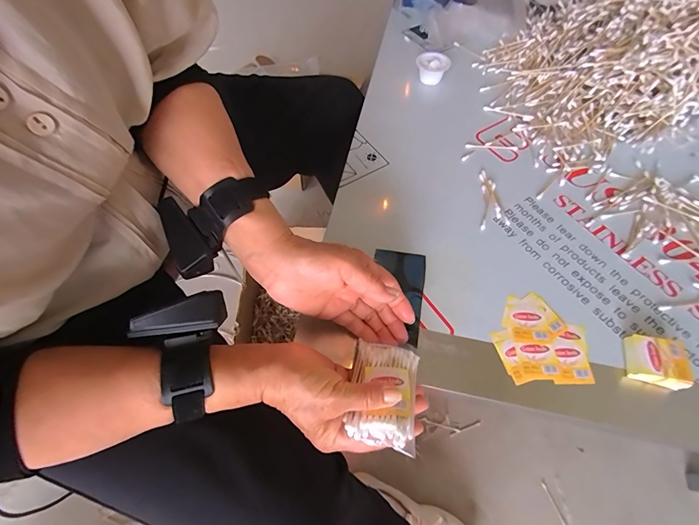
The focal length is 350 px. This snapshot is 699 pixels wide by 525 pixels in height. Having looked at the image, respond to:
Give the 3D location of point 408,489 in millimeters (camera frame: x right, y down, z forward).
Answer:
(112, 436, 671)

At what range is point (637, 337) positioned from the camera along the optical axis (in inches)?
13.62

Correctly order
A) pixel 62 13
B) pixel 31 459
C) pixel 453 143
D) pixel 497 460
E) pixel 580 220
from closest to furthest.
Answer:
1. pixel 62 13
2. pixel 31 459
3. pixel 580 220
4. pixel 453 143
5. pixel 497 460

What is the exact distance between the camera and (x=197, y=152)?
29.0 centimetres

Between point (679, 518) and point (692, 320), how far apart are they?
55.4 cm

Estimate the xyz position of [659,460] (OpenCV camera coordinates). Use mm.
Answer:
(603, 386, 679)

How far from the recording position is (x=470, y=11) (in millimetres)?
662

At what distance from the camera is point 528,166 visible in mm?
486

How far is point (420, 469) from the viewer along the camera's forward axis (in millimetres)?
693

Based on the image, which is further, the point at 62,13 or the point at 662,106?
the point at 662,106

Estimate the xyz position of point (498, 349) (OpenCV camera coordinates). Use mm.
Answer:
(152, 89, 355)

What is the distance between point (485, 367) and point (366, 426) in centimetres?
13.8

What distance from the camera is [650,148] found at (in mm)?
464

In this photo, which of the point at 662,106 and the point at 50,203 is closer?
the point at 50,203

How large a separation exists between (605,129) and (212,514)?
0.66 metres

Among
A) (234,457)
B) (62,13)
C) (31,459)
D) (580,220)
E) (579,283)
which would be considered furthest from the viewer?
(580,220)

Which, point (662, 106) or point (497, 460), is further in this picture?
point (497, 460)

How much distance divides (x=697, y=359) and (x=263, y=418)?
43.0cm

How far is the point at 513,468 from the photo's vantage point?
2.281 feet

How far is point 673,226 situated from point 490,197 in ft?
0.73

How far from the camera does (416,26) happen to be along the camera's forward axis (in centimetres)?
67.1

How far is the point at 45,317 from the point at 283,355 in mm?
181

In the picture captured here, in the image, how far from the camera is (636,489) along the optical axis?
665mm
